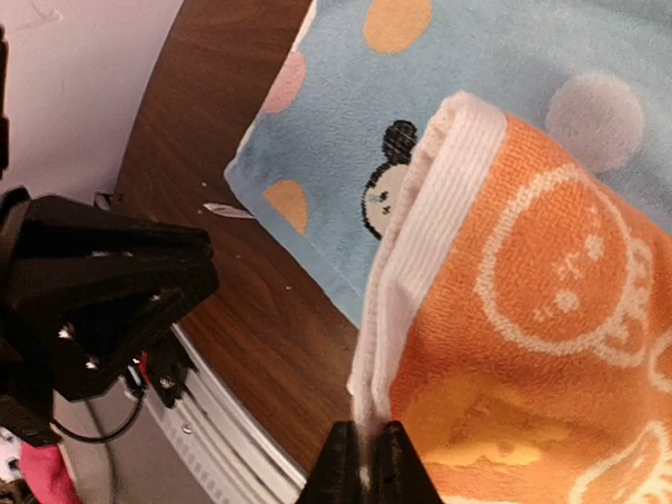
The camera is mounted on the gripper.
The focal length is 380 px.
### What's the vertical misalignment between the gripper heading and the blue towel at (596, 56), seen in the wrist cam? Round it.
11 centimeters up

### What's the range from the camera to the blue towel? Round it.
13 centimeters

### how much left or right till im lined up with the blue towel
Round it.
10 centimeters to the right

